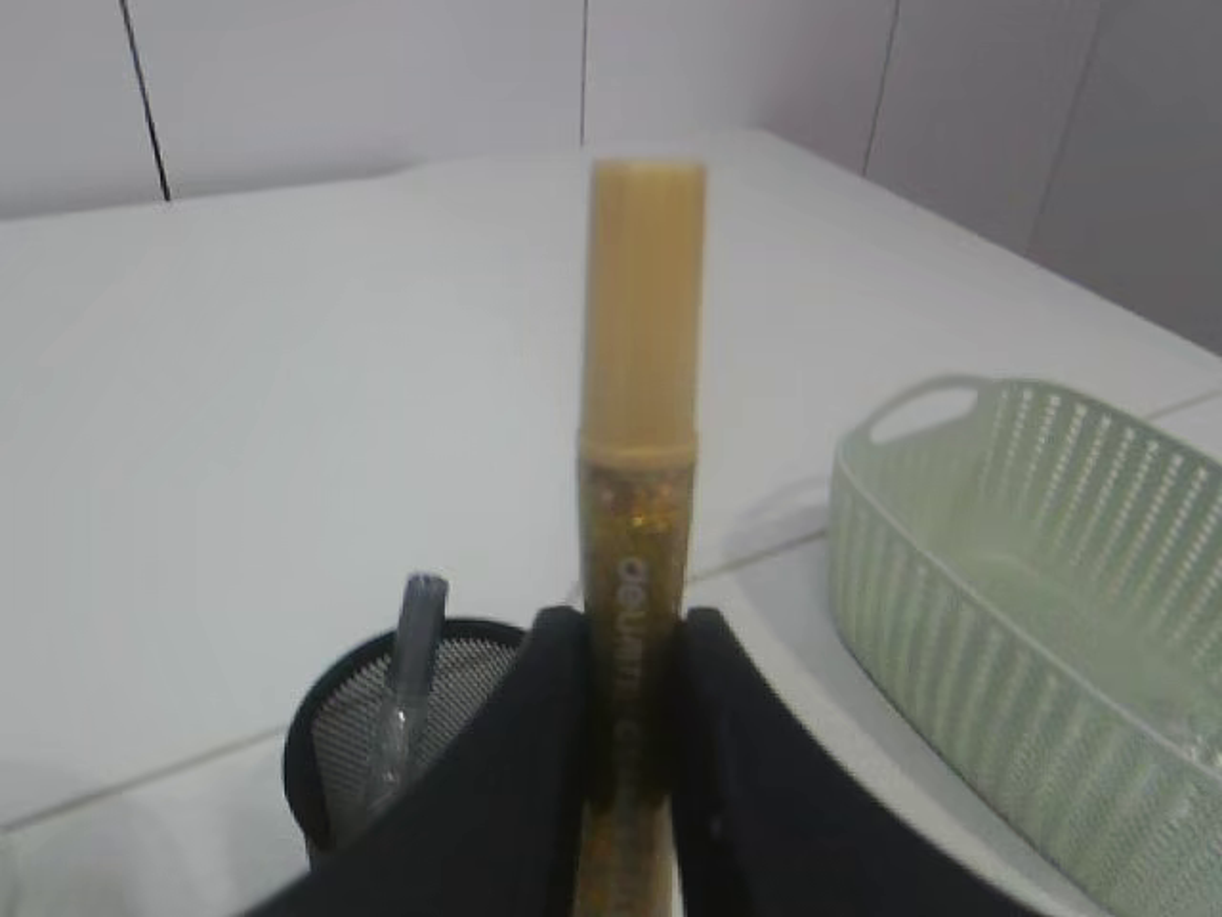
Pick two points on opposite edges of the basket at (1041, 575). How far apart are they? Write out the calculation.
Real size ≈ 20.2 cm
Edge pixels: (1025, 381), (1025, 835)
Size in pixels = 835 - 381 = 454 px
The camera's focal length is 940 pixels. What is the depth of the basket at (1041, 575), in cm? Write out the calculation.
Depth = focal length × real size / size in pixels = 940 × 20.2 / 454 = 41.8 cm
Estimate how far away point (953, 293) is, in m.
0.739
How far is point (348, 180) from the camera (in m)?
0.865
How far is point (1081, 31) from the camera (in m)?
1.228
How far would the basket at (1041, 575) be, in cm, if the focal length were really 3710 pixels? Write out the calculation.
Depth = focal length × real size / size in pixels = 3710 × 20.2 / 454 = 165.1 cm
